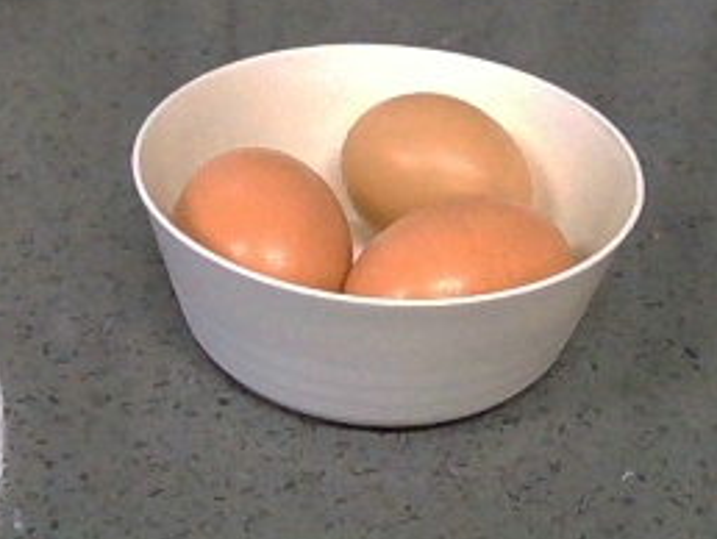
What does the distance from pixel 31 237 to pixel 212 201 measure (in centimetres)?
7.8

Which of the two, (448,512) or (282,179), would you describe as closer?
(448,512)

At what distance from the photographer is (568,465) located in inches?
9.74

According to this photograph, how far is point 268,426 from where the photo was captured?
0.251m

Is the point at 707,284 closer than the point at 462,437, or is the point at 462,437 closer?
the point at 462,437

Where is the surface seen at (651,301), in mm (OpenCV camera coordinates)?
(76, 8, 298)

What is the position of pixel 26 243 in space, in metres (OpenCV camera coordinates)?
(-0.093, -0.007, 0.304)

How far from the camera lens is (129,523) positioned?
22.6 centimetres

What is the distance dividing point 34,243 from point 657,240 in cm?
17.6

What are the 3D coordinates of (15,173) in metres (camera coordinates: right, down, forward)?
(-0.106, -0.030, 0.334)

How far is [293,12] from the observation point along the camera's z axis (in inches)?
17.70

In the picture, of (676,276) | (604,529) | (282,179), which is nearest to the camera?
(604,529)

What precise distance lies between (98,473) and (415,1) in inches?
11.46

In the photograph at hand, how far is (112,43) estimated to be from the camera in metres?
0.417

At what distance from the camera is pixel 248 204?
25.2cm

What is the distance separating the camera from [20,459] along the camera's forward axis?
0.783 ft

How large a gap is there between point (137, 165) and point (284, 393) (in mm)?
61

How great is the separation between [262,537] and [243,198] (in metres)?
0.075

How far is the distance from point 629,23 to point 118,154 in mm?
228

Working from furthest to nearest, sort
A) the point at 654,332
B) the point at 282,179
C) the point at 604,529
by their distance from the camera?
the point at 654,332 → the point at 282,179 → the point at 604,529

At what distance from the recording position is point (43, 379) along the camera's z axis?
25.9cm

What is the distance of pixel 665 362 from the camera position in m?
0.278

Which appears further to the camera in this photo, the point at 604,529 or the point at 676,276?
the point at 676,276
